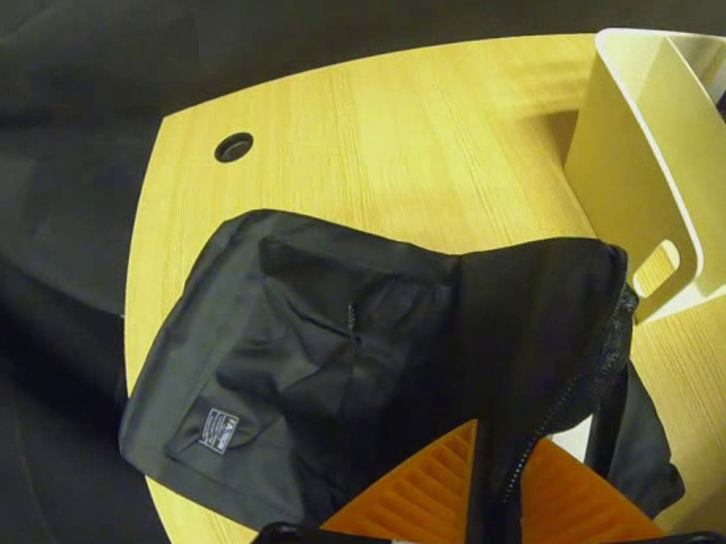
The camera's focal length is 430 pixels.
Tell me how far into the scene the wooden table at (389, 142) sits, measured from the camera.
Approx. 50.3 cm.
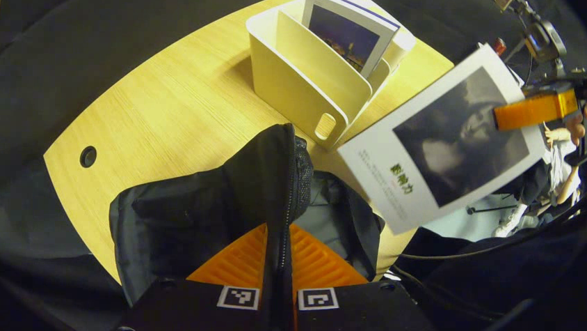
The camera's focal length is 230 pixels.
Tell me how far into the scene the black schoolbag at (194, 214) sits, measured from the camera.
Approx. 32.2 cm.
